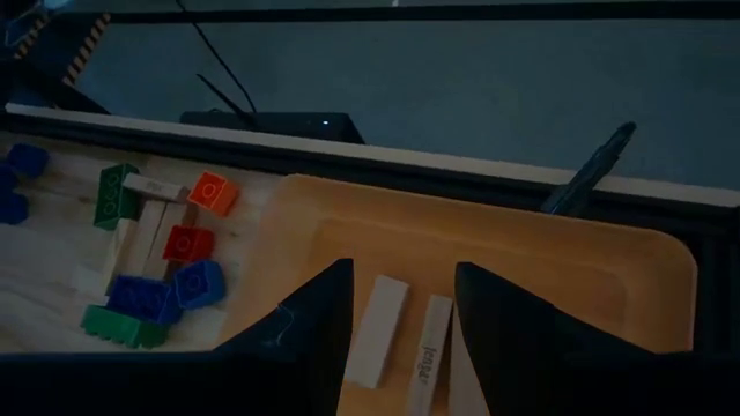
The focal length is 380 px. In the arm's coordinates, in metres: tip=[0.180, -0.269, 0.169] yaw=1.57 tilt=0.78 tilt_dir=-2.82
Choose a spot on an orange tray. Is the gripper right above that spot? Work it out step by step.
Orange tray: at (613, 272)
Going straight down, the gripper lands at: (463, 323)
Gap right in the picture ≈ 0.101 m
Gap up in the picture ≈ 0.031 m
Picture right, in the arm's axes = (cos(yaw), sin(yaw)) = (cos(1.57), sin(1.57)) = (0.001, 1.000)
Picture up, in the arm's axes = (-sin(yaw), cos(yaw)) = (-1.000, 0.001)
Move = gap right * picture right + gap up * picture up = 0.101 * (0.001, 1.000) + 0.031 * (-1.000, 0.001) = (-0.031, 0.101) m
Goal = tip + move = (0.180, -0.269) + (-0.031, 0.101) = (0.149, -0.168) m
Distance to move = sqrt((-0.031)^2 + 0.101^2) = 0.106 m
Lined up (within 0.02 m)? 0.106 >= 0.02, so no
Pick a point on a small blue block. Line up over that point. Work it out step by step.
Small blue block: at (199, 277)
Going straight down, the gripper lands at: (463, 323)
Gap right in the picture ≈ -0.213 m
Gap up in the picture ≈ 0.039 m
Picture right, in the arm's axes = (cos(yaw), sin(yaw)) = (cos(1.57), sin(1.57)) = (0.001, 1.000)
Picture up, in the arm's axes = (-sin(yaw), cos(yaw)) = (-1.000, 0.001)
Move = gap right * picture right + gap up * picture up = -0.213 * (0.001, 1.000) + 0.039 * (-1.000, 0.001) = (-0.039, -0.213) m
Goal = tip + move = (0.180, -0.269) + (-0.039, -0.213) = (0.141, -0.482) m
Distance to move = sqrt((-0.039)^2 + (-0.213)^2) = 0.217 m
Already lined up (within 0.02 m)? 0.217 >= 0.02, so no
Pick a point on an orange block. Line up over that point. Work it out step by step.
Orange block: at (214, 194)
Going straight down, the gripper lands at: (463, 323)
Gap right in the picture ≈ -0.213 m
Gap up in the picture ≈ 0.116 m
Picture right, in the arm's axes = (cos(yaw), sin(yaw)) = (cos(1.57), sin(1.57)) = (0.001, 1.000)
Picture up, in the arm's axes = (-sin(yaw), cos(yaw)) = (-1.000, 0.001)
Move = gap right * picture right + gap up * picture up = -0.213 * (0.001, 1.000) + 0.116 * (-1.000, 0.001) = (-0.116, -0.213) m
Goal = tip + move = (0.180, -0.269) + (-0.116, -0.213) = (0.064, -0.482) m
Distance to move = sqrt((-0.116)^2 + (-0.213)^2) = 0.243 m
Already lined up (within 0.02 m)? 0.243 >= 0.02, so no
